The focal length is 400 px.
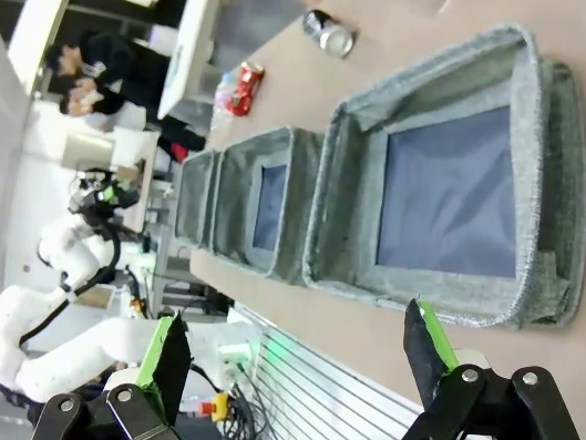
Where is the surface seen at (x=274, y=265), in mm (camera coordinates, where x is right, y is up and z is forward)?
(-25, -60, 537)

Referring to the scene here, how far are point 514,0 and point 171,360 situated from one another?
43.4cm

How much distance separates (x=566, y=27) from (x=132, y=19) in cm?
545.6

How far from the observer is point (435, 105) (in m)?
0.393

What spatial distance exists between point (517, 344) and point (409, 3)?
437mm

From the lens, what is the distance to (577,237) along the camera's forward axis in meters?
0.258

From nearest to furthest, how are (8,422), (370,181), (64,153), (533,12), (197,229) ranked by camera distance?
(533,12) < (370,181) < (197,229) < (8,422) < (64,153)

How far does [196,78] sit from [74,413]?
2.029 metres

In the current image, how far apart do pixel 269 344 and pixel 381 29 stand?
2.473 ft

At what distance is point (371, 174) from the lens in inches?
19.15

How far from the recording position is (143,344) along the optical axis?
0.895 m

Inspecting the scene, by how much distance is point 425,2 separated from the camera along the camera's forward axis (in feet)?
1.472

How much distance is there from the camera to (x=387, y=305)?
1.058 feet

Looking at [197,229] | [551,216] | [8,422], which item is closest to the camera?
[551,216]

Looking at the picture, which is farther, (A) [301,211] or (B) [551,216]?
(A) [301,211]

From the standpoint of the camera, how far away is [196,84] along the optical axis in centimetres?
193.4

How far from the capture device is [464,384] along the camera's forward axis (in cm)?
9.4

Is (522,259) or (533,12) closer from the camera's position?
(522,259)

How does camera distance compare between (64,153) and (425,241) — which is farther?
(64,153)

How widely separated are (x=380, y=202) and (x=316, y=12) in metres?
0.362

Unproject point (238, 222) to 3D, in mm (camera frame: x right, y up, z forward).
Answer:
(-108, -5, 807)

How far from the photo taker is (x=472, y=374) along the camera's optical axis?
0.097 meters

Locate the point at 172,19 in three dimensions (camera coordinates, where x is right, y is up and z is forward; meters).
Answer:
(-1.586, 2.648, 4.749)
